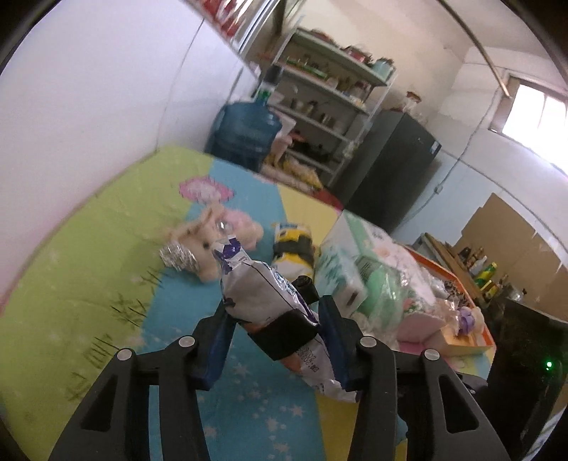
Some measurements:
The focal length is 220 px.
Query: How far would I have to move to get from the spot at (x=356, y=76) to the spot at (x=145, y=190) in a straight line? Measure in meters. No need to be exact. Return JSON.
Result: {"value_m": 2.4}
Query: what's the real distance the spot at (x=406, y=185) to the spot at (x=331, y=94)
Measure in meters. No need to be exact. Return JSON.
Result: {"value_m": 1.2}
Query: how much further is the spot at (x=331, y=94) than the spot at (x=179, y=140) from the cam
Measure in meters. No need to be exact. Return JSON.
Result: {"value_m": 1.2}
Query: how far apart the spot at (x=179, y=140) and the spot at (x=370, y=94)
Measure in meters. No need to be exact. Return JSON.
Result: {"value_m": 2.2}
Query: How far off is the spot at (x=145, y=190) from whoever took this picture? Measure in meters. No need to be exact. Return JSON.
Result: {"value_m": 0.2}
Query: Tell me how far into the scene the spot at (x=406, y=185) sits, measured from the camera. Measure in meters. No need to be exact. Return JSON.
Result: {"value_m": 1.9}
